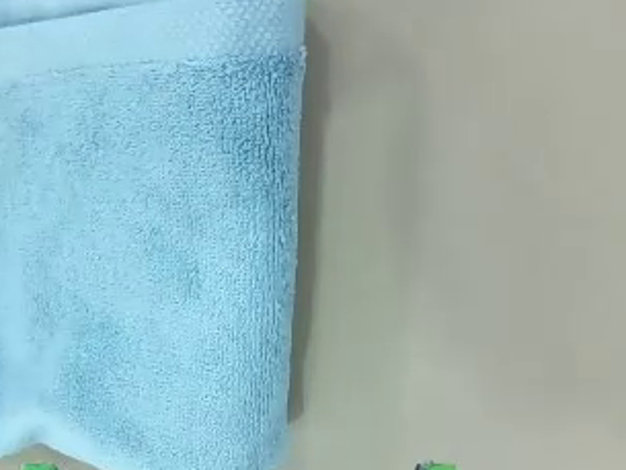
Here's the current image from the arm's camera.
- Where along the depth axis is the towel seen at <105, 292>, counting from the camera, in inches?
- Somewhere near 10.7in.
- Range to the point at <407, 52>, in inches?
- Roughly 9.6in.
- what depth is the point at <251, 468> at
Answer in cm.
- 25.3cm.
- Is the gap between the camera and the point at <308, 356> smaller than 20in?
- yes
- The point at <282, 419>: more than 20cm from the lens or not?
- yes
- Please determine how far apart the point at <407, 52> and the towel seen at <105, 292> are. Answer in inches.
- Best guess: 5.5in.
